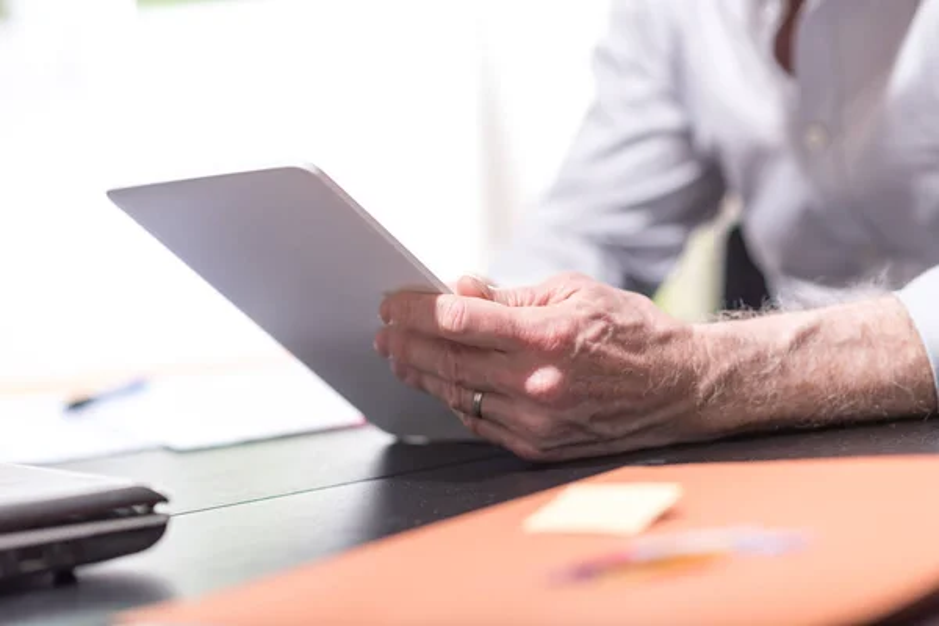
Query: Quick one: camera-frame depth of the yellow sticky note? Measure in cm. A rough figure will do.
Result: Approximately 80 centimeters.
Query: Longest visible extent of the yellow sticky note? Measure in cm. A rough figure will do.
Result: Approximately 7 centimeters.
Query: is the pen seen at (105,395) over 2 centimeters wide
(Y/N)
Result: N
